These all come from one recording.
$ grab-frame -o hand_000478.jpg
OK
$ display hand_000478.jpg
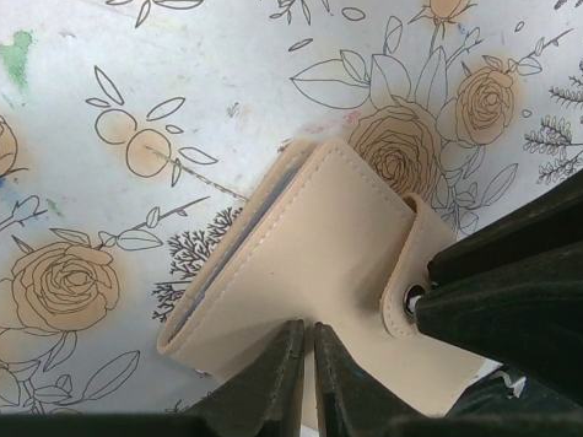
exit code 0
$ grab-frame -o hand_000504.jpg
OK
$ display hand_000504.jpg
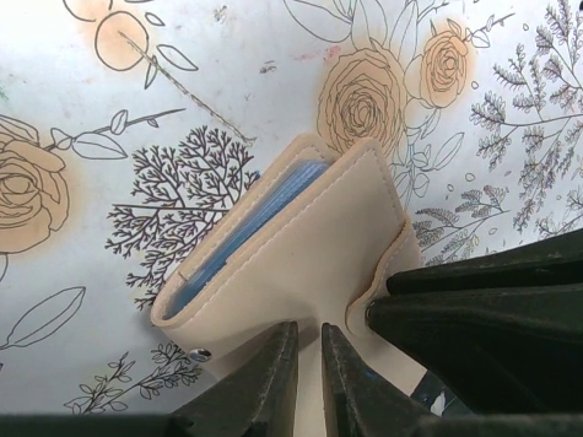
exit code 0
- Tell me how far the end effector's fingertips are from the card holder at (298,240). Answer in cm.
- 3.1 cm
